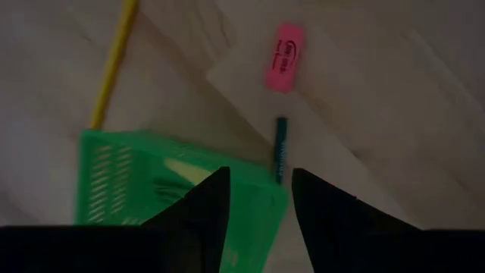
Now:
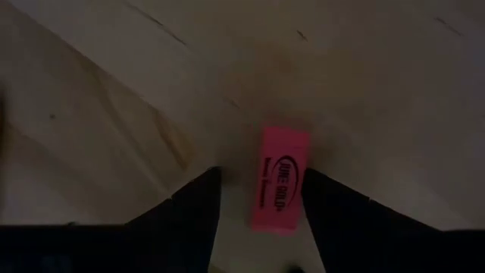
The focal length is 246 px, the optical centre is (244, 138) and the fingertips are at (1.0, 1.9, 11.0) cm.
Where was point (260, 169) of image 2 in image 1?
[275, 46]
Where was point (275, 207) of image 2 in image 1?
[280, 71]
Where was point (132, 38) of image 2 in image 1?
out of view
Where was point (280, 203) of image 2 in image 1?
[283, 69]
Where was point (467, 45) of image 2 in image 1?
out of view
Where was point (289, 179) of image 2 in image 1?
[290, 55]
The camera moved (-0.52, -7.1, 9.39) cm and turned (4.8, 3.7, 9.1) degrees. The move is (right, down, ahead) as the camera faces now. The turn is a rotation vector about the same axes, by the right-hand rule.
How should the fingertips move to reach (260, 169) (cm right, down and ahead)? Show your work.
Same point in image 1: (275, 46)
Lens distortion: small
Without the rotation = (275, 46) rotated by (-4.8, -3.7, -9.1) degrees = (246, 67)
Parallax in y = 67 - 169 = -102 px
Pixels from centre = 67 - 138 = -71 px
Depth = (focal length * move down - pixels from centre * move ahead) / parallax = (246 * (-7.1) - (-71) * 9.39) / (-102) = (-1746.6 - (-666.69)) / (-102) = -1079.91 / (-102) = 10.6 cm
Right of the camera = (x - centre x) * depth / focal length = (260 - 244) * 10.6 / 246 = 0.7 cm
Down from the camera = (y - centre y) * depth / focal length = (169 - 138) * 10.6 / 246 = 1.3 cm
From the fingertips = (right, down, depth) - fingertips = (0.7, 1.3, 10.6) - (1.0, 1.9, 11.0) = (-0.3, -0.6, -0.4) cm
Between the fingers? yes
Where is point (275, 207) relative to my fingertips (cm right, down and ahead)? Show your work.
Same point in image 1: (280, 71)
Lens distortion: small
Without the rotation = (280, 71) rotated by (-4.8, -3.7, -9.1) degrees = (254, 89)
Parallax in y = 89 - 207 = -118 px
Pixels from centre = 89 - 138 = -49 px
Depth = (focal length * move down - pixels from centre * move ahead) / parallax = (246 * (-7.1) - (-49) * 9.39) / (-118) = (-1746.6 - (-460.11)) / (-118) = -1286.49 / (-118) = 10.9 cm
Right of the camera = (x - centre x) * depth / focal length = (275 - 244) * 10.9 / 246 = 1.4 cm
Down from the camera = (y - centre y) * depth / focal length = (207 - 138) * 10.9 / 246 = 3.1 cm
From the fingertips = (right, down, depth) - fingertips = (1.4, 3.1, 10.9) - (1.0, 1.9, 11.0) = (0.4, 1.2, -0.1) cm
Between the fingers? maybe
